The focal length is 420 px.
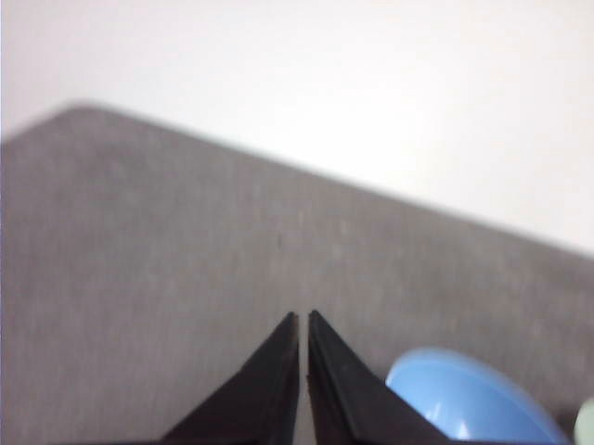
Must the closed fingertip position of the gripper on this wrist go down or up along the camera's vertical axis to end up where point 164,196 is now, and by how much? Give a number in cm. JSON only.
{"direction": "up", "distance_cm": 6.3}

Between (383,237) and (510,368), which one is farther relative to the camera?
(383,237)

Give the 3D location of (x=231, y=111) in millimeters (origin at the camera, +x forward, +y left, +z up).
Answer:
(720, 124, 190)

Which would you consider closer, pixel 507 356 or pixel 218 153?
pixel 507 356

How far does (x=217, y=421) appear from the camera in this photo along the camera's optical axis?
7.2cm

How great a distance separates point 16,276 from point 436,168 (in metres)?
0.663

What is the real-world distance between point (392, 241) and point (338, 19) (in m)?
0.355

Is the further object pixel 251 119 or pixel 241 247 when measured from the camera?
pixel 251 119

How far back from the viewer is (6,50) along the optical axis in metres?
0.659

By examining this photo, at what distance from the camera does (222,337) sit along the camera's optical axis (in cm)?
34.3

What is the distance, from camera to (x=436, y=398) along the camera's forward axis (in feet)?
1.081

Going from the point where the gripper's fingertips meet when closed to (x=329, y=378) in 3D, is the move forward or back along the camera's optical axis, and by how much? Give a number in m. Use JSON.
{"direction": "back", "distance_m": 0.038}

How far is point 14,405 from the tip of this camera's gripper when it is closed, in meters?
0.221

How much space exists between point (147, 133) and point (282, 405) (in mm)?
671

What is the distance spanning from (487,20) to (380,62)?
17.4 centimetres

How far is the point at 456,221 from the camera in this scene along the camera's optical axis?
2.619 ft

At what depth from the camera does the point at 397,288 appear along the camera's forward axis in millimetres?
504

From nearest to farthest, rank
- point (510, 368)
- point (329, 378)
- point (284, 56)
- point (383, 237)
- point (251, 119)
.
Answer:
1. point (329, 378)
2. point (510, 368)
3. point (383, 237)
4. point (284, 56)
5. point (251, 119)

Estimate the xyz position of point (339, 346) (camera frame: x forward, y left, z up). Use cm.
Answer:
(9.9, -0.8, -2.9)

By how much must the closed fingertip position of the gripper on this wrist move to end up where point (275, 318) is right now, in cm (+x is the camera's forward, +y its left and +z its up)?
(26.2, 2.7, -5.8)

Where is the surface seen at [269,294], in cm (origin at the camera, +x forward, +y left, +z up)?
(41.4, 3.4, -7.0)

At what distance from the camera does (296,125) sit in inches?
28.88

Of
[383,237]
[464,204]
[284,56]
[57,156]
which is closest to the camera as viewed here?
[57,156]

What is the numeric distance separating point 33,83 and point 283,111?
405 mm

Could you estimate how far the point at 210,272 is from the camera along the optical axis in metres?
0.415

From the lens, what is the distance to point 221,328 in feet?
1.152

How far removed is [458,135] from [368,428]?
2.473 ft
